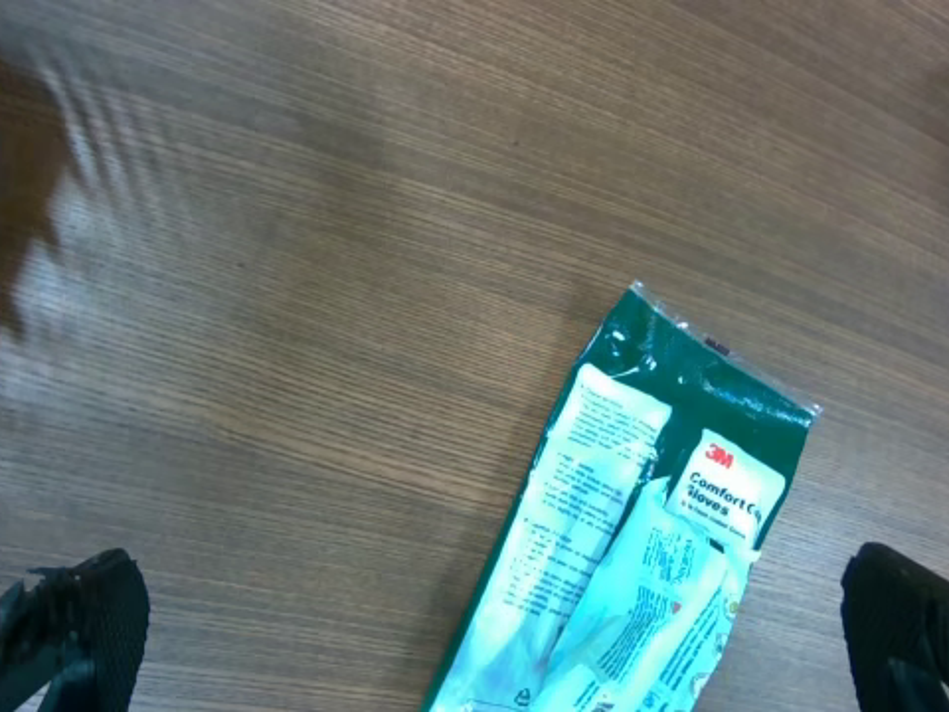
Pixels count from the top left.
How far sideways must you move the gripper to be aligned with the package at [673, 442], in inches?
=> right by 3.2 in
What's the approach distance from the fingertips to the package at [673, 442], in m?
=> about 0.192 m
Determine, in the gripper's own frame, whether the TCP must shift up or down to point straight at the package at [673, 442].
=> down
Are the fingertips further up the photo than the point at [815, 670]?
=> yes
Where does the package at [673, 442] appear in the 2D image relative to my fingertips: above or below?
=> above
